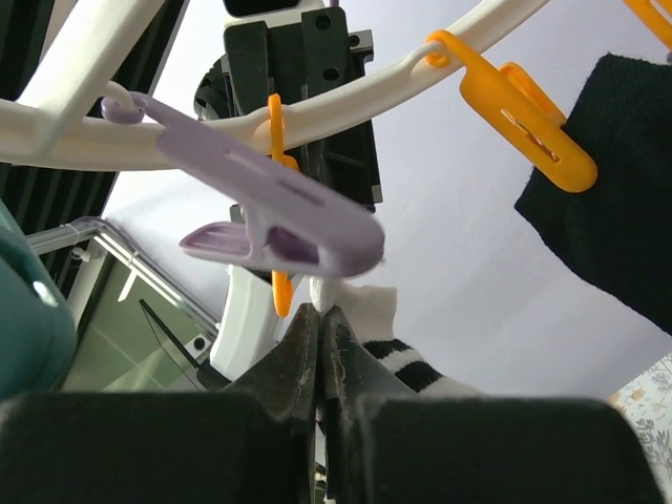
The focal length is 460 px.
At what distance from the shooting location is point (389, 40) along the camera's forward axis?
2.189ft

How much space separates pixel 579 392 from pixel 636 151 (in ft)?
2.332

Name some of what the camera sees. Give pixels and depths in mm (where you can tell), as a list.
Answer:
- cuff (362, 307)
- purple clip (275, 210): 108 mm

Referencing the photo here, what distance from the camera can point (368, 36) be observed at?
0.233m

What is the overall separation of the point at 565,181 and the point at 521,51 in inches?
21.87

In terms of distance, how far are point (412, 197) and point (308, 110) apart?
579 millimetres

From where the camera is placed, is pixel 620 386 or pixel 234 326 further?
pixel 620 386

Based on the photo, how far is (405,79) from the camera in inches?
6.42

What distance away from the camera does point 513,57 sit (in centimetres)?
62.2

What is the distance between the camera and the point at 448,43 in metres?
0.156

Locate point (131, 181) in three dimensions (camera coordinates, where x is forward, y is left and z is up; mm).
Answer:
(929, 424, 147)

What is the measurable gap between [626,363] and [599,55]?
440 millimetres

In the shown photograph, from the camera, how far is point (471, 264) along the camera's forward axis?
0.727 metres

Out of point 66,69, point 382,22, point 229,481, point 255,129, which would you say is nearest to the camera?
point 229,481

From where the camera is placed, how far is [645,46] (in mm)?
572

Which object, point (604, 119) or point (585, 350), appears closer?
point (604, 119)

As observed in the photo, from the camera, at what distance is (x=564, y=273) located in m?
0.686

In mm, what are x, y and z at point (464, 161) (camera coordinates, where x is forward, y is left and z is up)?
(684, -191, 136)
